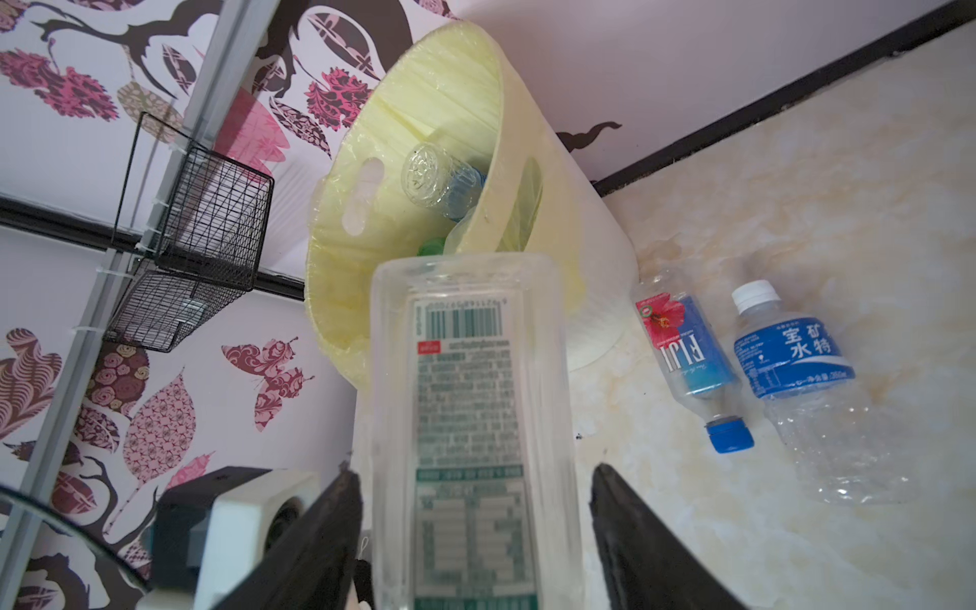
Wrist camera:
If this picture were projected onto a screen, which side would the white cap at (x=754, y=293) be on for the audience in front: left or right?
right
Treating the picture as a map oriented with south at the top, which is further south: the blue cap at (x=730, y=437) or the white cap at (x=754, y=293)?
the white cap
